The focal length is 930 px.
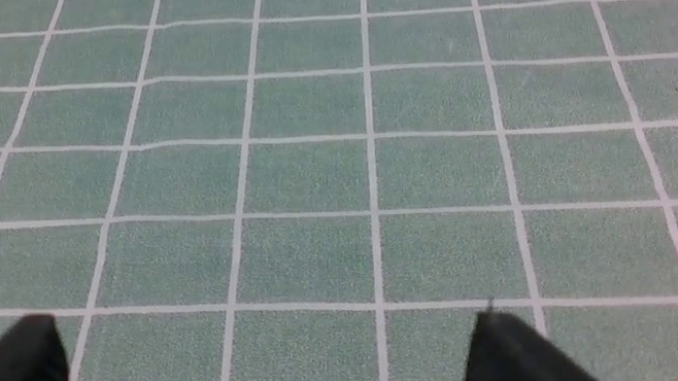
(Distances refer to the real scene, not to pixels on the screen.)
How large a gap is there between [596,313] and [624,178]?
0.06 meters

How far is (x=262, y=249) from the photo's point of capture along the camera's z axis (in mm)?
332

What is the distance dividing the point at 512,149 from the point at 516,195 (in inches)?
0.94

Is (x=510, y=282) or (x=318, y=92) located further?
(x=318, y=92)

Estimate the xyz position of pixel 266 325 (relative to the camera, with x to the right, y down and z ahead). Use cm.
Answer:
(-2.4, 4.5, 30.9)

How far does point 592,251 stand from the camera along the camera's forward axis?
0.32m

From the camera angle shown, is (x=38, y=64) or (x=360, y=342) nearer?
(x=360, y=342)

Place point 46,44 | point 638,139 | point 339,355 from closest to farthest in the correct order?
point 339,355
point 638,139
point 46,44

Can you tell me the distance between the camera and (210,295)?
12.57 inches

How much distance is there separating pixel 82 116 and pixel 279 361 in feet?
0.51

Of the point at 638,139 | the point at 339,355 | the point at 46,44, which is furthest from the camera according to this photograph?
the point at 46,44

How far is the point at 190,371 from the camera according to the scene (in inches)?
11.83

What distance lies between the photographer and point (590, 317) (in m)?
0.31

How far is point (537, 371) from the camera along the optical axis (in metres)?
0.10

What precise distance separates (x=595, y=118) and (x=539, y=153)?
29mm

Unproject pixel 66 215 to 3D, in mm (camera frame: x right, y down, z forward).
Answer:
(-105, 10, 351)

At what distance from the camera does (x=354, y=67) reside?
40.0 cm

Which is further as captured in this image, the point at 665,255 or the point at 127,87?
the point at 127,87

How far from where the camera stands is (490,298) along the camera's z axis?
31.4cm

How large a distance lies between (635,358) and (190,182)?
0.17 metres

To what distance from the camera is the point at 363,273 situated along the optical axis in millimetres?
323

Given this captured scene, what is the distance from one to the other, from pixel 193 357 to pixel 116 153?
0.11 meters

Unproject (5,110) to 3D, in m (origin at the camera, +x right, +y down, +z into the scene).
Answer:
(-0.146, -0.035, 0.396)
